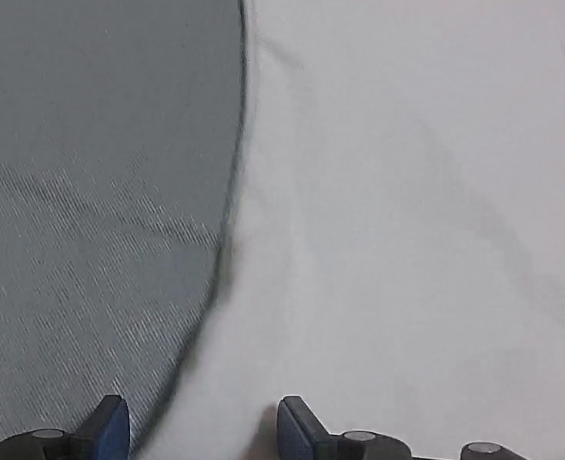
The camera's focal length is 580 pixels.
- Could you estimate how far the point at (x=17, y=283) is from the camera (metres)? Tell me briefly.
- The depth of the point at (x=17, y=283) is 0.179 metres.
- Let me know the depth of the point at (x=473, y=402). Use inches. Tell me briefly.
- From the viewpoint of this photo, the point at (x=473, y=402) is 8.7 inches away.
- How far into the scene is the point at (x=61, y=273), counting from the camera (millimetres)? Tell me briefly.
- The z-distance from the camera to the point at (x=61, y=273) is 187 millimetres.
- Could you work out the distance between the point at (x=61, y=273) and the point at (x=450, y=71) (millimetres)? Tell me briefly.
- The point at (x=61, y=273) and the point at (x=450, y=71) are 242 millimetres apart.
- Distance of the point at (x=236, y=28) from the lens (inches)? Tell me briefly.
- The camera sees the point at (x=236, y=28) at a depth of 10.3 inches.
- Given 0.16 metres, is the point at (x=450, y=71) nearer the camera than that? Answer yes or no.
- no
